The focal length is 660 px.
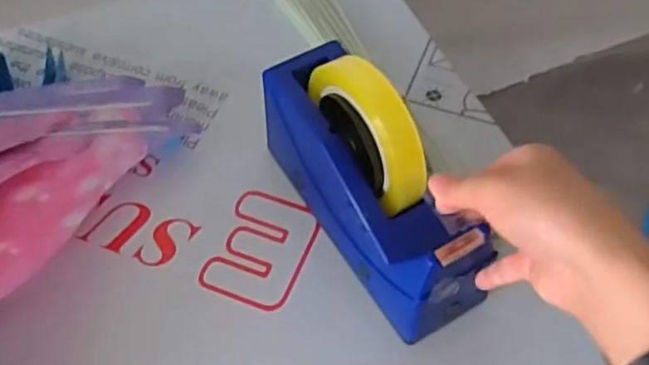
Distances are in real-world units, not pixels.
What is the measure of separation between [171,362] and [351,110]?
21.8cm

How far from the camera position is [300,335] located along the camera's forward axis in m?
0.470

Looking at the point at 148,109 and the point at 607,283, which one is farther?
the point at 148,109

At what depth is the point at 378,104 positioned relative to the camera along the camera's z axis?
16.18 inches

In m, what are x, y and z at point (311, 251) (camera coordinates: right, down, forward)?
(-0.010, 0.052, 0.498)

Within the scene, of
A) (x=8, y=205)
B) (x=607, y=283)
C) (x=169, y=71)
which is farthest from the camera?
(x=169, y=71)

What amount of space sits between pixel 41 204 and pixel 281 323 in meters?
0.195

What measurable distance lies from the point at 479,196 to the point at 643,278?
0.095m

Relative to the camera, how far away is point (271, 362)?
1.522ft

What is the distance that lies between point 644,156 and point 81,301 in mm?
992

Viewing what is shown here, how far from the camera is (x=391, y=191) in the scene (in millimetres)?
430

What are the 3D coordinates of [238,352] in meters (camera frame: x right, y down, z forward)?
(-0.061, 0.120, 0.467)

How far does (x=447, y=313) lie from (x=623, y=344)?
0.562 feet

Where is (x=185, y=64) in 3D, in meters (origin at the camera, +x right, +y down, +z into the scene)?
(-0.130, -0.111, 0.618)

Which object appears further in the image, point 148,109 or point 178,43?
point 178,43

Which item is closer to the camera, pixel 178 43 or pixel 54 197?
pixel 54 197

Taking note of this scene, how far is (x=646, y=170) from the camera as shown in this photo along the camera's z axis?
1125 millimetres

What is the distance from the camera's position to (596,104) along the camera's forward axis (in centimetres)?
119.1

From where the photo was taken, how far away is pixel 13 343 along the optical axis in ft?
1.519

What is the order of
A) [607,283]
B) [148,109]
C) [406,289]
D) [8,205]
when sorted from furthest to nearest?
[148,109], [8,205], [406,289], [607,283]

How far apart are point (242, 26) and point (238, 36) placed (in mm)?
14

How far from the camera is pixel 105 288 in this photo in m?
0.488

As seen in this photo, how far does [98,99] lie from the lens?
0.549 metres
